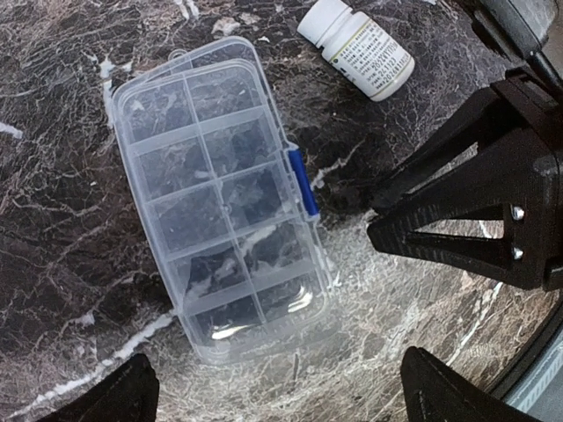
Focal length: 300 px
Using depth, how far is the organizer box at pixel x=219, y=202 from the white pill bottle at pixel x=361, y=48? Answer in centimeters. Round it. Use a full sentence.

In the real scene, the organizer box at pixel x=219, y=202 and the white pill bottle at pixel x=361, y=48 are separated by 10 cm, point to point.

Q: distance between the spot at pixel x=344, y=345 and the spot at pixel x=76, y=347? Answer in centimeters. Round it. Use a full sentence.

The distance separating the spot at pixel x=344, y=345 and the spot at pixel x=76, y=347 is roughly 15 cm.

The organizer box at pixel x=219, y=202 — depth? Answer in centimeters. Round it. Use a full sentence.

The organizer box at pixel x=219, y=202 lies at roughly 14 cm from the camera.

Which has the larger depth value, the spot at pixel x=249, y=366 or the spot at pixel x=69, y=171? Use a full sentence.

Of the pair the spot at pixel x=249, y=366 and the spot at pixel x=69, y=171, the one farther out is the spot at pixel x=249, y=366.

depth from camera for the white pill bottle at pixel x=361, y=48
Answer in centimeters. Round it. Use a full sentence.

Seen from the camera, the white pill bottle at pixel x=361, y=48 lies at a depth of 13 cm.

